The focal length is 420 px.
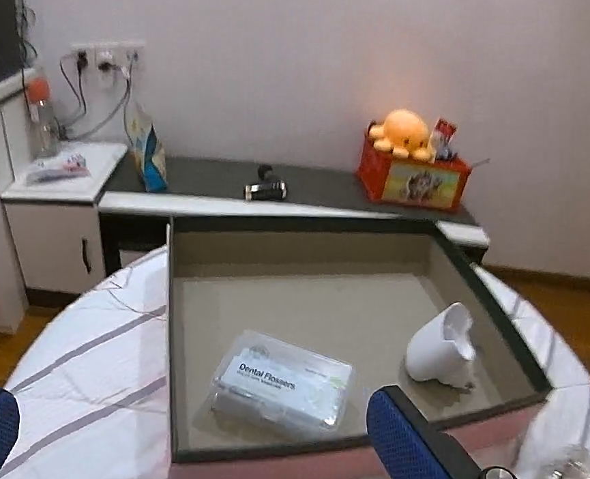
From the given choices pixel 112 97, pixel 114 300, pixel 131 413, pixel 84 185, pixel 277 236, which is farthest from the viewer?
pixel 112 97

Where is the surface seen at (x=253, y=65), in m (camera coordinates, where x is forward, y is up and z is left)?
(1.248, 0.547, 0.108)

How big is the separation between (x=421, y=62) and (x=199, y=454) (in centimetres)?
139.2

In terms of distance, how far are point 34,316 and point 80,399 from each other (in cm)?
116.2

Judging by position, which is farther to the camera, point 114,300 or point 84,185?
point 84,185

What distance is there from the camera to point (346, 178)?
4.639ft

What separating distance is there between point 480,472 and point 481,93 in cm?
155.6

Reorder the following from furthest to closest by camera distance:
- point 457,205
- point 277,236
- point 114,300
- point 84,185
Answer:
point 457,205 → point 84,185 → point 277,236 → point 114,300

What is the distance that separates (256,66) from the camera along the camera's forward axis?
4.098ft

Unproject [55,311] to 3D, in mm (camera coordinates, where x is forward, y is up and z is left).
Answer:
(1214, -236, 784)

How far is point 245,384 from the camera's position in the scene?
25.8cm

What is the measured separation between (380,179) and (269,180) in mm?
344

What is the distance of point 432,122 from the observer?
55.42 inches

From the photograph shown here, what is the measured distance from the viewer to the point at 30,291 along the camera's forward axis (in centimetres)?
116.9

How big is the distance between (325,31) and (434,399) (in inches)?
46.64

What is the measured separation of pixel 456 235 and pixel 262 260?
97.3 cm

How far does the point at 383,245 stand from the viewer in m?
0.44

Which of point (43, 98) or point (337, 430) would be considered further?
point (43, 98)

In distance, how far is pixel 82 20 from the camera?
1.08m

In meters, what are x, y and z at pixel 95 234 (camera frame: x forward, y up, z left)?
(1.080, 0.019, 0.553)

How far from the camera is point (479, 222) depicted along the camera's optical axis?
1648 mm

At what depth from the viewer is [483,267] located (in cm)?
177.5

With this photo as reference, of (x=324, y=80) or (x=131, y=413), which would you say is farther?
(x=324, y=80)
